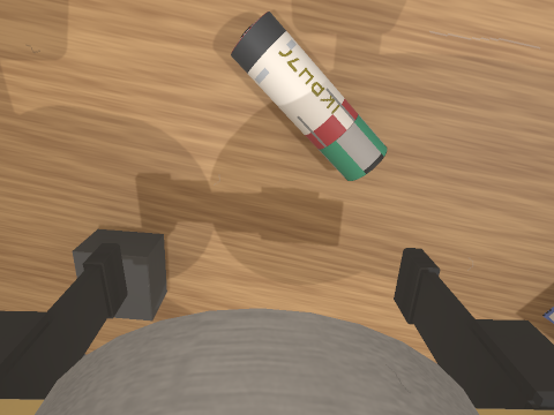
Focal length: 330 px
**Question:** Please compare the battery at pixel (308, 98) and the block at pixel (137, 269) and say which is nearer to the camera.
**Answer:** the battery

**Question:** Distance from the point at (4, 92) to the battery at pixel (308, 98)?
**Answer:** approximately 5.3 inches

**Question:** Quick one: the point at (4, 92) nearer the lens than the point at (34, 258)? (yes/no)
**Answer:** yes

